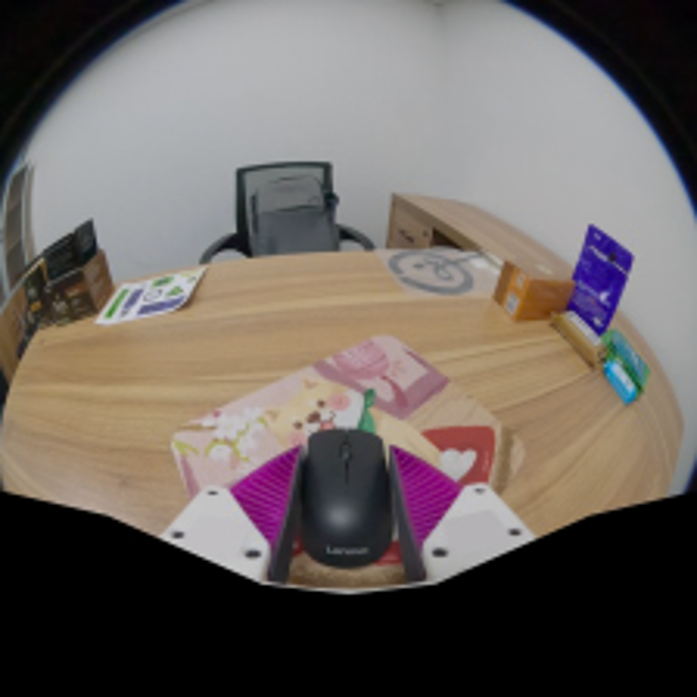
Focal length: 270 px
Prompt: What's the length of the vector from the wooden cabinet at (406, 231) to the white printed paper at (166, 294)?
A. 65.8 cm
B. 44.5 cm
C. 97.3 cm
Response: C.

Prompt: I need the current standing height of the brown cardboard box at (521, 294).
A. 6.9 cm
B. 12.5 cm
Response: A.

